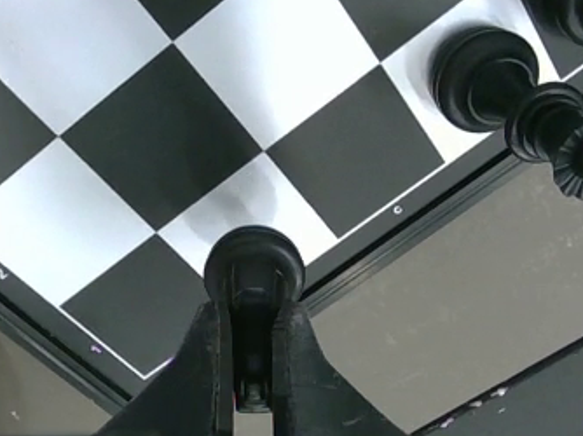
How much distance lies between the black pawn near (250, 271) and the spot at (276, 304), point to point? It's about 1.2 centimetres.
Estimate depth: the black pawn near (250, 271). 15.1 centimetres from the camera.
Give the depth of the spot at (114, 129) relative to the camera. Close to 16.2 centimetres.
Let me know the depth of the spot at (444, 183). Depth: 18.9 centimetres.
